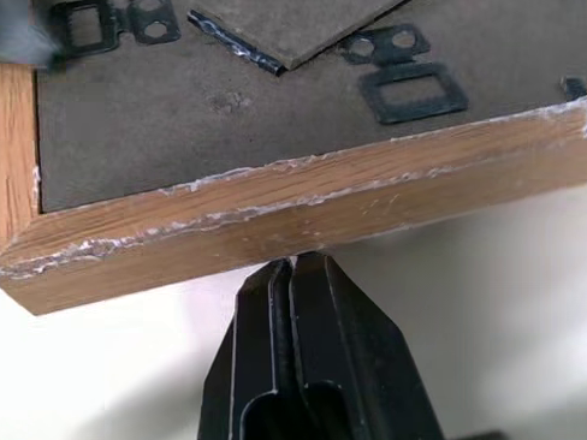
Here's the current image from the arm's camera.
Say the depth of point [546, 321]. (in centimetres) approximately 11.4 cm
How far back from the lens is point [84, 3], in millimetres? approximately 117 mm
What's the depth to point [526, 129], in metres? approximately 0.089 m
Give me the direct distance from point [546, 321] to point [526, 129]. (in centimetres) approximately 5.0 cm
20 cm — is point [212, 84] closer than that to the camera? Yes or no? yes
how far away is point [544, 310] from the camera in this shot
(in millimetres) approximately 115 mm
